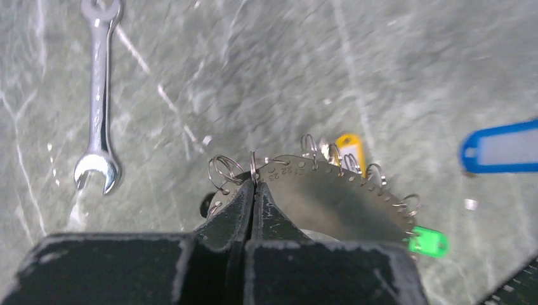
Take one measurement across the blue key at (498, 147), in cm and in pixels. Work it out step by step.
True span ≈ 2.1 cm
Edge pixels: (498, 126), (499, 173)
Apparent span = sqrt((499 - 498)^2 + (173 - 126)^2) = 47 px
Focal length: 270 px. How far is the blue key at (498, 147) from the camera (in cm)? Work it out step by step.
Depth = focal length * true span / apparent span = 270 * 2.1 / 47 = 12.1 cm
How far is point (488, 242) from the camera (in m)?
0.247
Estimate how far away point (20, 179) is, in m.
0.219
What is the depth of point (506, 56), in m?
0.262
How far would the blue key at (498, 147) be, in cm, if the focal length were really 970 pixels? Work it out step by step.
Depth = focal length * true span / apparent span = 970 * 2.1 / 47 = 43.3 cm
